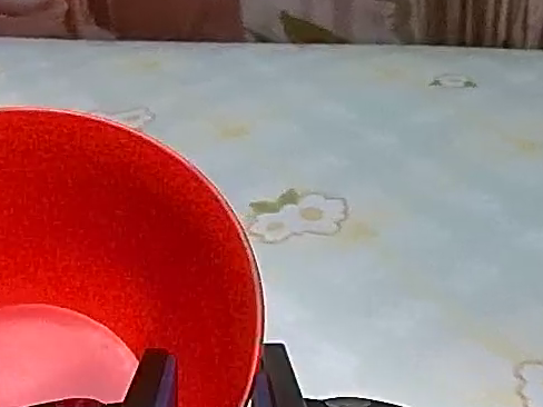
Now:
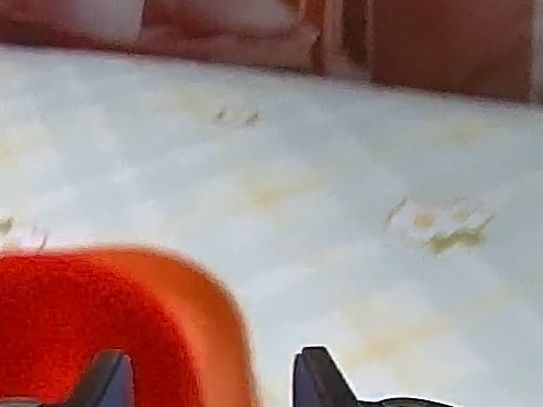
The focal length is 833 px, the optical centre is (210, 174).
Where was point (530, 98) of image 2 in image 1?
[247, 38]
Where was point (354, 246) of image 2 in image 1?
hidden
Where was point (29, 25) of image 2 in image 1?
out of view
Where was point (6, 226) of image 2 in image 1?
out of view
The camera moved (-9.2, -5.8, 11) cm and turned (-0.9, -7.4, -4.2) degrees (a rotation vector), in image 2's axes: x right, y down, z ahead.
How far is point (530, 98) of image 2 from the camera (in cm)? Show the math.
In image 1: (247, 38)
Lens distortion: too large to triangulate
Depth ≈ 51.0 cm
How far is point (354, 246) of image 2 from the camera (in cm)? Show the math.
In image 1: hidden, so can't triangulate
Depth ≈ 35.2 cm
